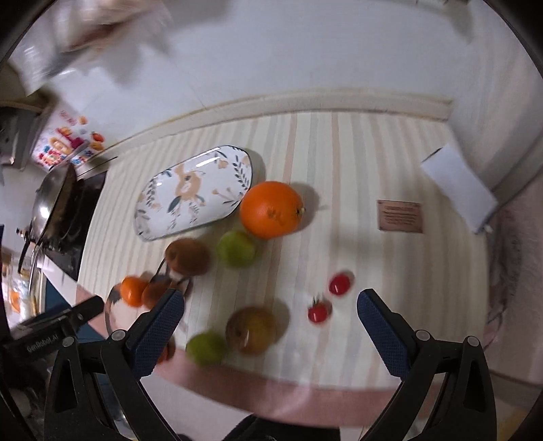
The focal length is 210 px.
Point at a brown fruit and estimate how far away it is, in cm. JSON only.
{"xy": [187, 256], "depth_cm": 28.5}
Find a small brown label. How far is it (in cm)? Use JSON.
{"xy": [396, 216], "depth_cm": 26.7}
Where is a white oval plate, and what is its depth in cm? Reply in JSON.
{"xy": [202, 189], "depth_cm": 37.3}
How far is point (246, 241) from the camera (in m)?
0.277
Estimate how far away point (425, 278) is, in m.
0.227
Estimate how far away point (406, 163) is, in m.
0.287
